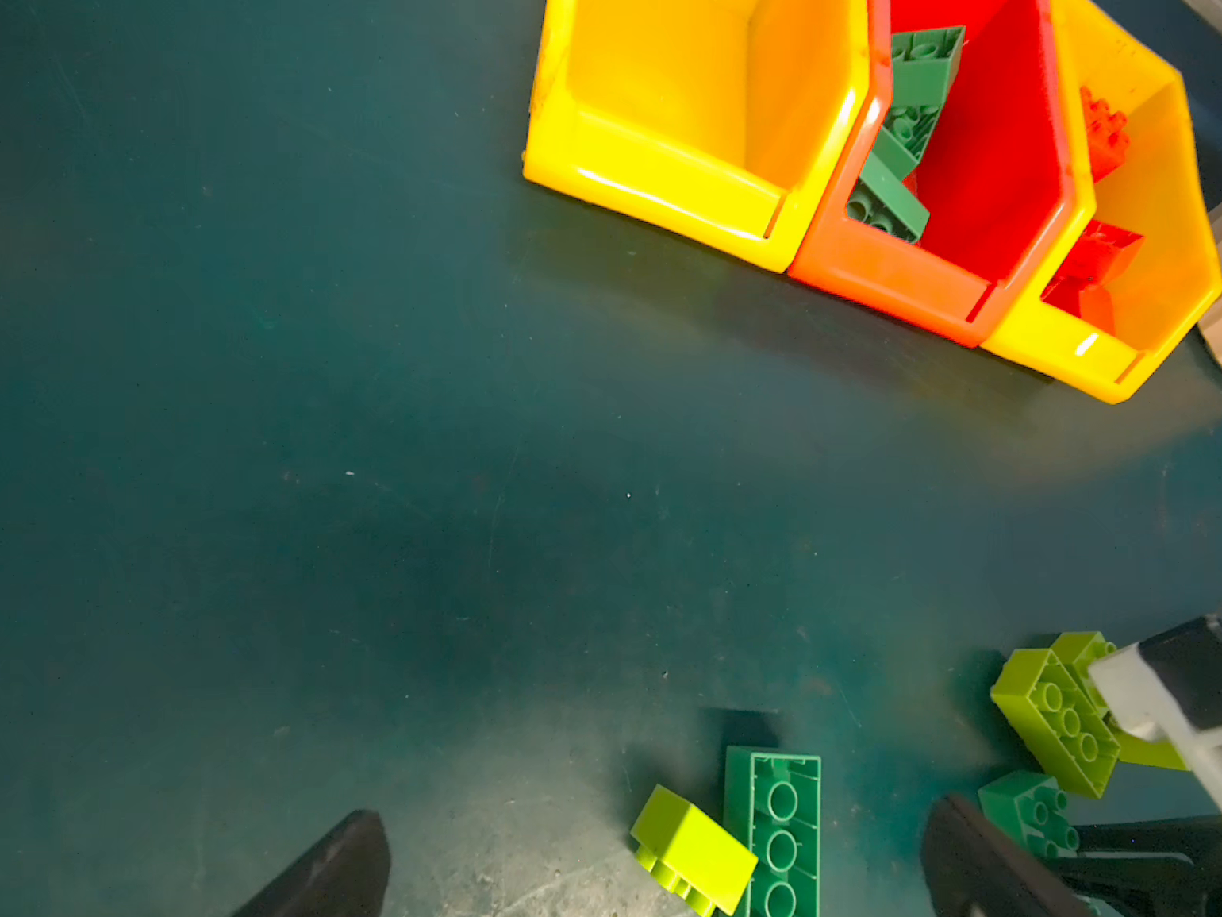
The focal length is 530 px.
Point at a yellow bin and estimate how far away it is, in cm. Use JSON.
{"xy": [697, 104], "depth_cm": 27.3}
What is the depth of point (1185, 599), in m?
0.358
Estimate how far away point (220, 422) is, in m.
0.172
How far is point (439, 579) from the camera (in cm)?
18.7
